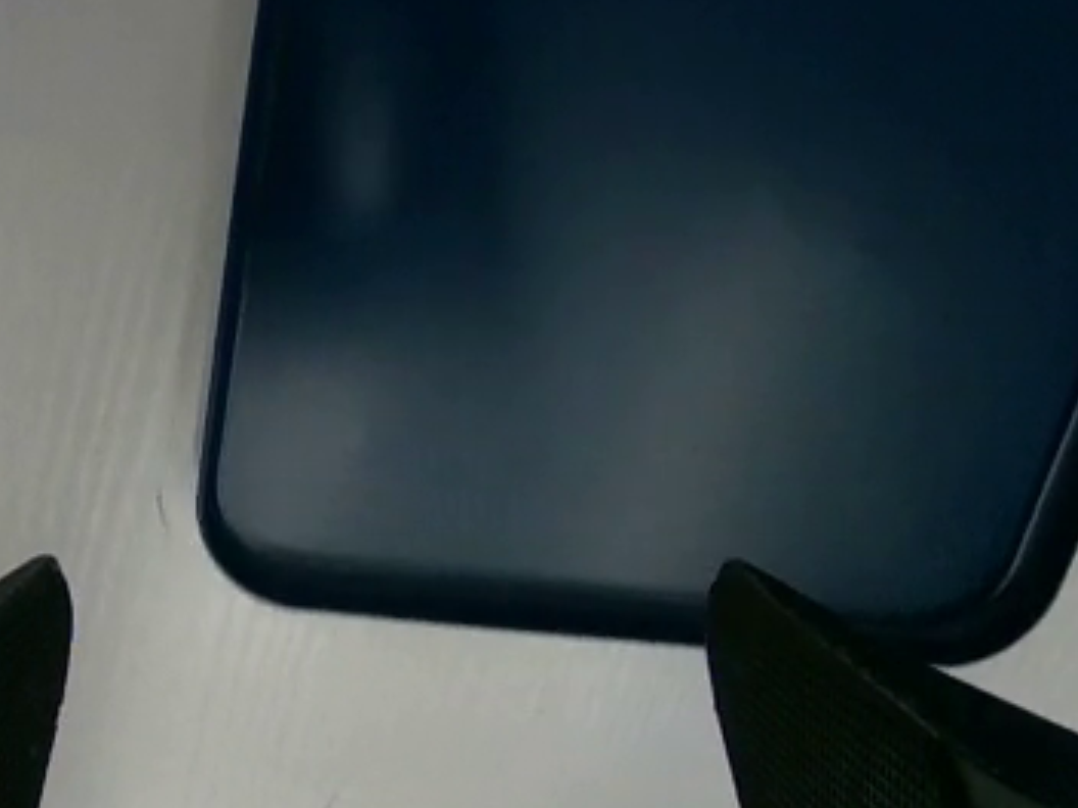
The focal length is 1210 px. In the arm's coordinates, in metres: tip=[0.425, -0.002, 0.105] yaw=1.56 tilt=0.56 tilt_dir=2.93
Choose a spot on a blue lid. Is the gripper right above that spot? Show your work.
Blue lid: pixel (748, 160)
Spot straight below the gripper: (330, 383)
Error right in the picture ≈ 0.082 m
Error up in the picture ≈ 0.042 m
Picture right, in the arm's axes = (cos(yaw), sin(yaw)) = (cos(1.56), sin(1.56)) = (0.011, 1.000)
Picture up, in the arm's axes = (-sin(yaw), cos(yaw)) = (-1.000, 0.011)
Move = error right × picture right + error up × picture up = 0.082 × (0.011, 1.000) + 0.042 × (-1.000, 0.011) = (-0.041, 0.082) m
Target = tip + move = (0.425, -0.002) + (-0.041, 0.082) = (0.384, 0.080) m
Distance to move = √((-0.041)² + 0.082²) = 0.092 m
Lined up (within 0.02 m)? 0.092 ≥ 0.02, so no
